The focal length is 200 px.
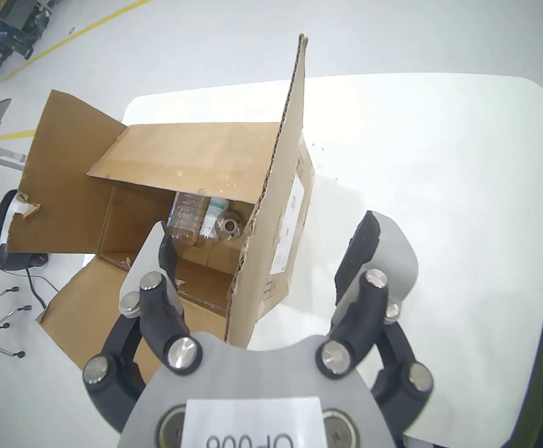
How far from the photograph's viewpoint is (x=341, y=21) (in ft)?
3.57

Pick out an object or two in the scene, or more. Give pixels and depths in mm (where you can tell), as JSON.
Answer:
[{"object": "bottles", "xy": [189, 214], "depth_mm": 400}, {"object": "box", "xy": [270, 226]}]

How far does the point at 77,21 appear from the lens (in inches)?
96.74

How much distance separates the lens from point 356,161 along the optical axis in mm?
360

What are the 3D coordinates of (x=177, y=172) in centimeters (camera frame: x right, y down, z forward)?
(-10.6, -5.3, 24.6)

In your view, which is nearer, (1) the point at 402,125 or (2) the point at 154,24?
(1) the point at 402,125

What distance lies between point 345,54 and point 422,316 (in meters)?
1.30

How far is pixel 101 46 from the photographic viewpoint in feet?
6.65

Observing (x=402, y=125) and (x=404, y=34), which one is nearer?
(x=402, y=125)

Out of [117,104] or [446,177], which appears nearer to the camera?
[446,177]

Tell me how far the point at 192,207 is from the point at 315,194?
0.24 meters

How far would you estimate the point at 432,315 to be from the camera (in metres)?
0.28

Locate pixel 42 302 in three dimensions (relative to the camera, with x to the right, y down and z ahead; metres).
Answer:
(-1.942, 0.763, 1.633)

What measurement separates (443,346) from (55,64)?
4.41m

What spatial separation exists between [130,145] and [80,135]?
0.07 meters

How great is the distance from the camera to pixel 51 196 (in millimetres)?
274

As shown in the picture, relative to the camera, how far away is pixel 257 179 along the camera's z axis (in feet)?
0.69

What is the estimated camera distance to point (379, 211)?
33.3cm
